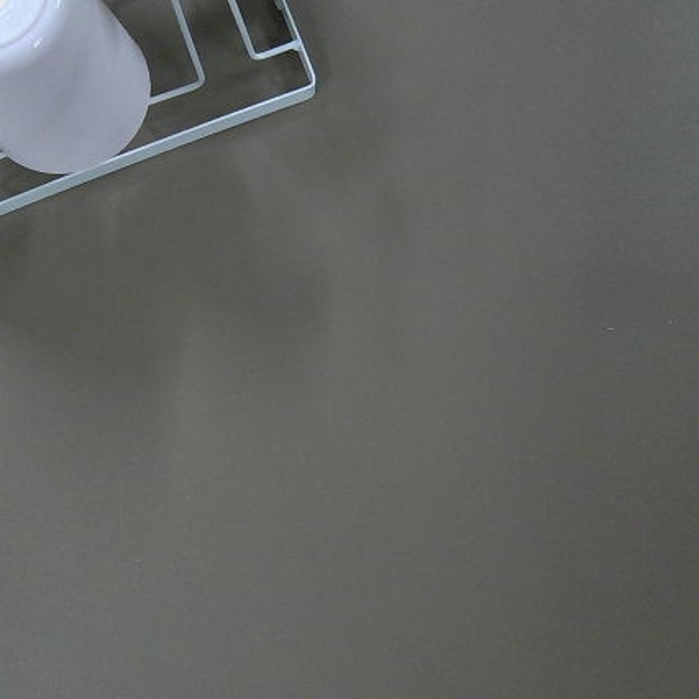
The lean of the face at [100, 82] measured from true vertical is 9°.
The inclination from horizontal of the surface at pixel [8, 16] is 4°.
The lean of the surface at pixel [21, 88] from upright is 8°.
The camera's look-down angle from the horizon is 84°.
